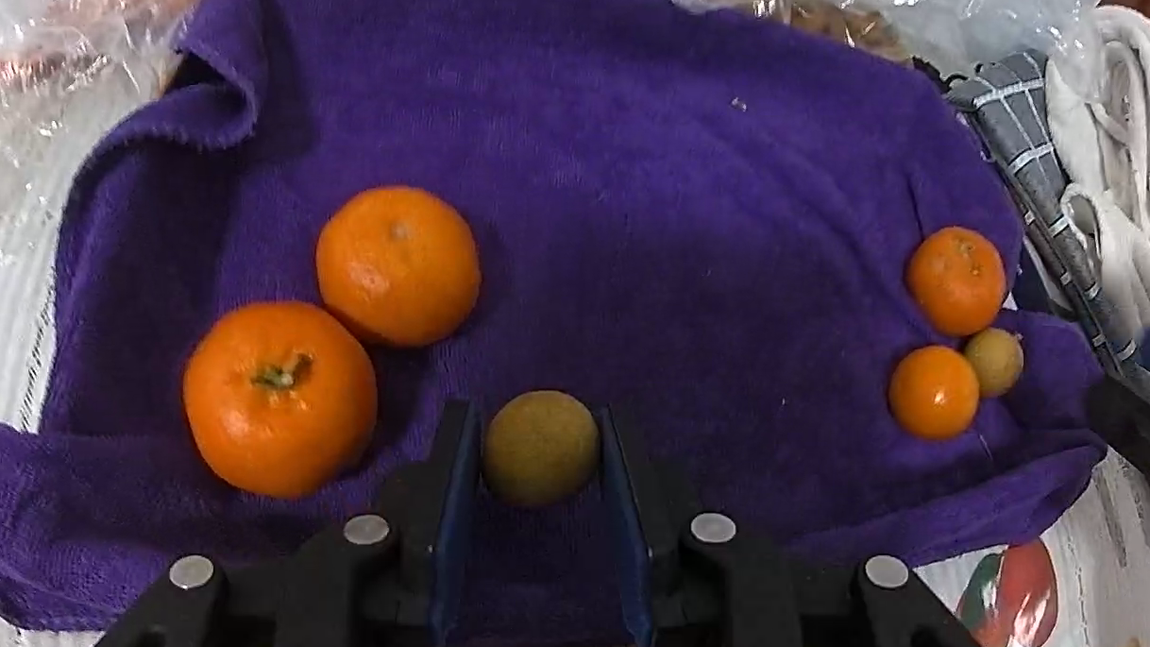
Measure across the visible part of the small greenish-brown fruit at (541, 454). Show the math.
True size ≈ 2.3 cm
Edges: (541, 390), (541, 505)
Size in pixels = 505 - 390 = 115 px
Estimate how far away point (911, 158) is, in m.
0.236
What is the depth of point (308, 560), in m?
0.068
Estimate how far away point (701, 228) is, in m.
0.188
